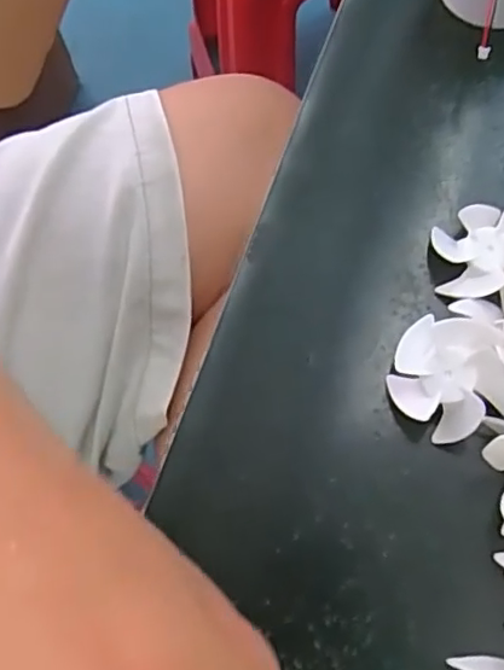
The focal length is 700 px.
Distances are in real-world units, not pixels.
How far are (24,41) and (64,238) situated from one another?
1191 millimetres

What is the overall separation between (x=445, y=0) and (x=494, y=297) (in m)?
0.15

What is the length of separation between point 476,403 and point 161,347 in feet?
0.65

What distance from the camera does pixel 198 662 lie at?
5.01 inches

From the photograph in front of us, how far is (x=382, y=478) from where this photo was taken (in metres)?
0.25

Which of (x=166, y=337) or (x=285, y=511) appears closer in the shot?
(x=285, y=511)

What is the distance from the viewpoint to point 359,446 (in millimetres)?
251

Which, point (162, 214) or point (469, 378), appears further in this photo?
point (162, 214)

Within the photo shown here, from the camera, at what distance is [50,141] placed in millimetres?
408

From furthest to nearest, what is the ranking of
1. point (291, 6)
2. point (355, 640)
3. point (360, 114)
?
point (291, 6), point (360, 114), point (355, 640)

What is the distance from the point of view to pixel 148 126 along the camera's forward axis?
1.261 ft

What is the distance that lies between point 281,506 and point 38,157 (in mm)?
257

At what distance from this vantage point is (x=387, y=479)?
24.7 cm

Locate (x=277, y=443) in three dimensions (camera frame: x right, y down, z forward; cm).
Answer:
(0.9, 3.7, 25.2)

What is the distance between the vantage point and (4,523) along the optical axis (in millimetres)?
135

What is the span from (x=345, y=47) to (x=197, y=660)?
0.26m

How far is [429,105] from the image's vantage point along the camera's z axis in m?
0.29

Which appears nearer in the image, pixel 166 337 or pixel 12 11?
pixel 166 337

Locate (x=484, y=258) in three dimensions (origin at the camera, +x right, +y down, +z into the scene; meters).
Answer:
(0.086, -0.028, 0.254)

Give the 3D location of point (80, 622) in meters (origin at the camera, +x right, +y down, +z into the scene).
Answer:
(-0.028, 0.047, 0.124)

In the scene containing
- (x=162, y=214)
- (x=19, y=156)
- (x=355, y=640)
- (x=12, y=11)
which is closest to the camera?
(x=355, y=640)

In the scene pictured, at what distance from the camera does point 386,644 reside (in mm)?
228

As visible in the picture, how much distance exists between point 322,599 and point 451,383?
0.263ft
